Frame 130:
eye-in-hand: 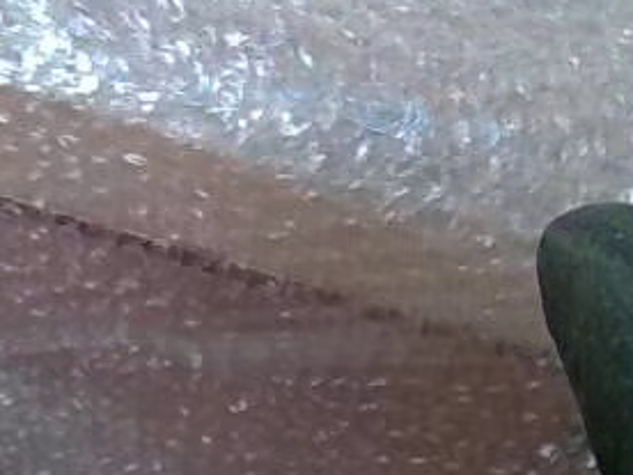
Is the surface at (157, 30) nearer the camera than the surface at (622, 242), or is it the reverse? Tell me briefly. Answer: The surface at (622, 242) is closer.
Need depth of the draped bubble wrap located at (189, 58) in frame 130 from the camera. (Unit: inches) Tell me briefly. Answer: 8.6 inches, roughly.
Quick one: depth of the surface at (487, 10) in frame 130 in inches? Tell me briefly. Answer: Roughly 9.0 inches from the viewpoint.
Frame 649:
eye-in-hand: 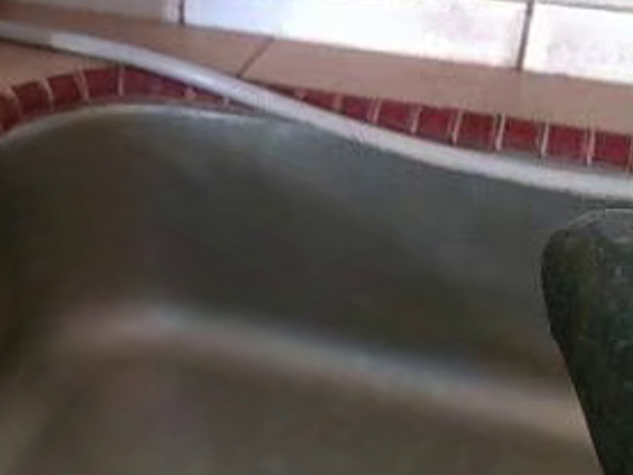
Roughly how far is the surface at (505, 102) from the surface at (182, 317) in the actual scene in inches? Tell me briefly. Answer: It comes to 8.1 inches.
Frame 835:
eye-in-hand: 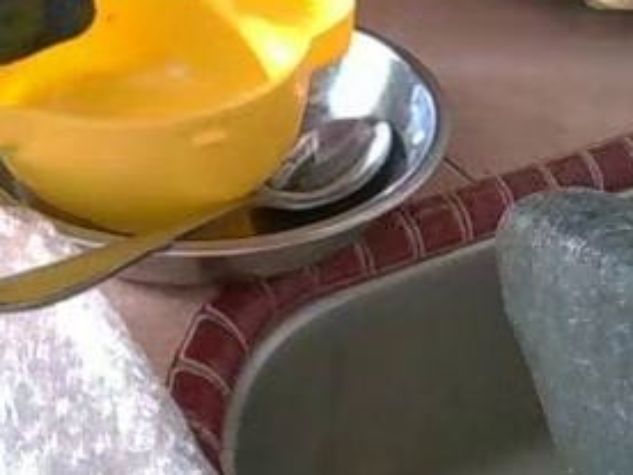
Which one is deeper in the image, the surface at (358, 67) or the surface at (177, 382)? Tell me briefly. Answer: the surface at (358, 67)
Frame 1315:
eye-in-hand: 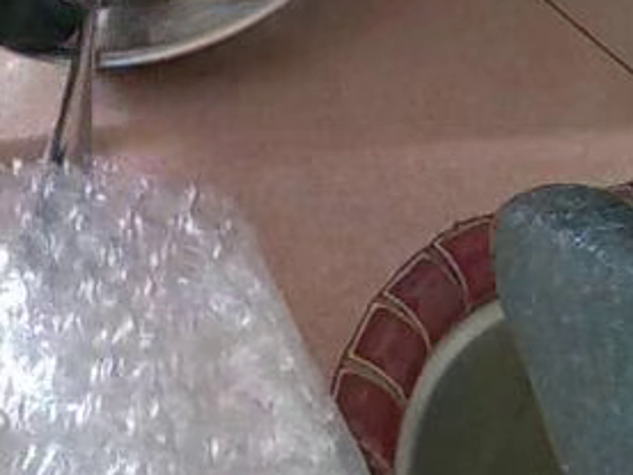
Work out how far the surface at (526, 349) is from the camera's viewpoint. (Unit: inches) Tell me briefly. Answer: It's 4.0 inches away.
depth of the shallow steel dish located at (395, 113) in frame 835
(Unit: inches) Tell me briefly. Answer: About 12.5 inches from the camera.
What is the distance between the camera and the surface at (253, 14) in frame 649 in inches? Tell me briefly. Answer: The depth is 20.3 inches.
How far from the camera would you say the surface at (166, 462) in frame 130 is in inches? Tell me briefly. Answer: 13.9 inches, roughly.
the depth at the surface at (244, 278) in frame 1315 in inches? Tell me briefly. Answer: The camera is 7.5 inches from the surface at (244, 278) in frame 1315.
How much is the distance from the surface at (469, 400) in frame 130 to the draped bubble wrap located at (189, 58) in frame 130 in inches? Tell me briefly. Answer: Estimated: 5.0 inches.
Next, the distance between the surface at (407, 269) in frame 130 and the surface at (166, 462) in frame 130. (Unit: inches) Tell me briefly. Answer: Straight line: 6.6 inches.
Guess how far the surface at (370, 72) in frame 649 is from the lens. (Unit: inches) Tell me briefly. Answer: It's roughly 19.1 inches from the lens.
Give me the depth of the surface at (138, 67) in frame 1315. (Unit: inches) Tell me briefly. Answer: Its depth is about 11.9 inches.
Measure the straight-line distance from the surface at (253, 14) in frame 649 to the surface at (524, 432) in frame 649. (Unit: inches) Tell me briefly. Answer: Just about 10.4 inches.
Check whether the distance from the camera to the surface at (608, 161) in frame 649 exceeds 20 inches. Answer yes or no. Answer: No.
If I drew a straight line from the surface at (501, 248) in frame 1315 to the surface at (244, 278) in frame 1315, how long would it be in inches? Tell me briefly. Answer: Just about 3.6 inches.
